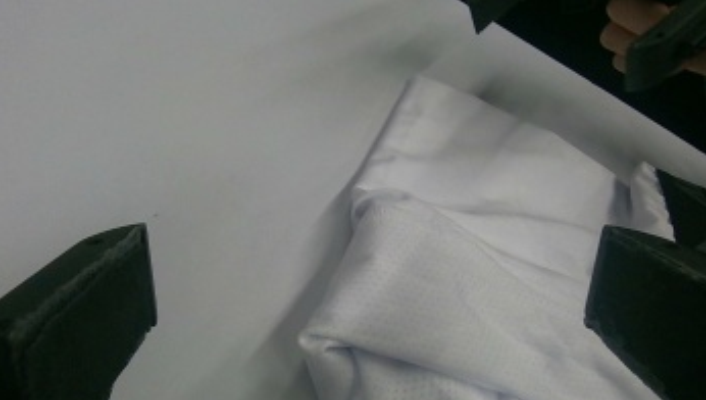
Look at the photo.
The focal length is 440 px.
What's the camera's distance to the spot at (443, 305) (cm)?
Around 14.6 cm.
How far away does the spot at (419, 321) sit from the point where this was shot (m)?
Around 0.139 m.
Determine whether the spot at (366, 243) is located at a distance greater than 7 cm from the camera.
Yes.
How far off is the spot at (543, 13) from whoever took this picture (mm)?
Around 459 mm.
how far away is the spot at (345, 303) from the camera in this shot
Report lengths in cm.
Around 13.5 cm.
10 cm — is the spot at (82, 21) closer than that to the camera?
No.
